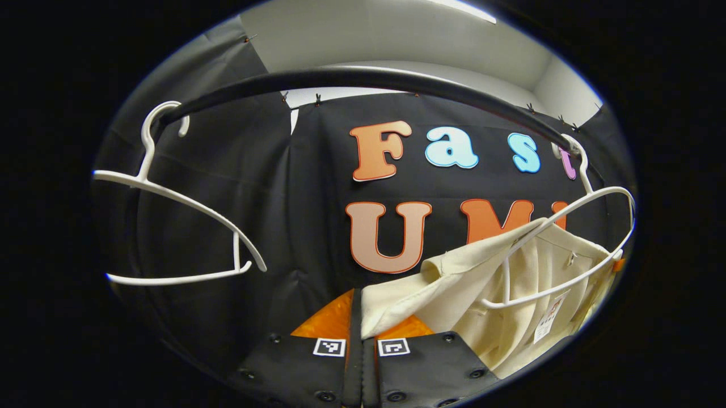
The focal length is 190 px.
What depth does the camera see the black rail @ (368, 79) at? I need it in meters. About 0.090 meters
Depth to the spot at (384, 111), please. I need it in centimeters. About 82.3 centimeters
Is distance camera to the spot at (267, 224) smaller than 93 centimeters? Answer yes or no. Yes
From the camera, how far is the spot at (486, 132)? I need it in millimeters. About 644 millimeters
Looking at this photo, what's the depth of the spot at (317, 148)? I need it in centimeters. About 83.9 centimeters
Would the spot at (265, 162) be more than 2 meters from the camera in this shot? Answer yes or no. No
